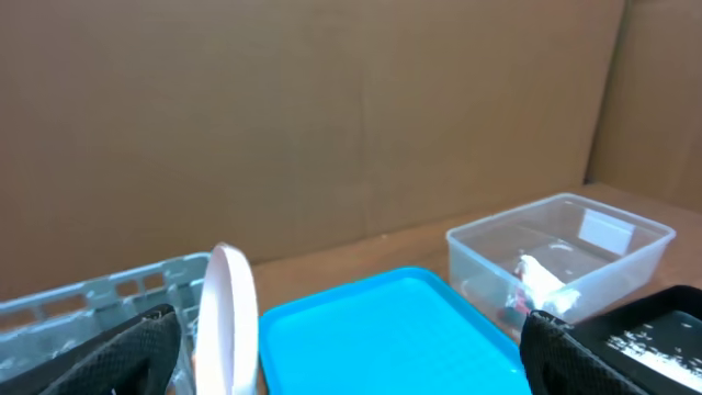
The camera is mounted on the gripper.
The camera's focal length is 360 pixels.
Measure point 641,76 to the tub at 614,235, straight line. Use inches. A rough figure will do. 19 in.
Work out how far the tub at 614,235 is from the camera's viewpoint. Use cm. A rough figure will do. 62 cm.
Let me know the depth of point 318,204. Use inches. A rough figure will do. 27 in.
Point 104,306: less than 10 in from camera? No.
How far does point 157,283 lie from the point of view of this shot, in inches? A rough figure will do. 20 in.
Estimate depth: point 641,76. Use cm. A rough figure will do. 85 cm.
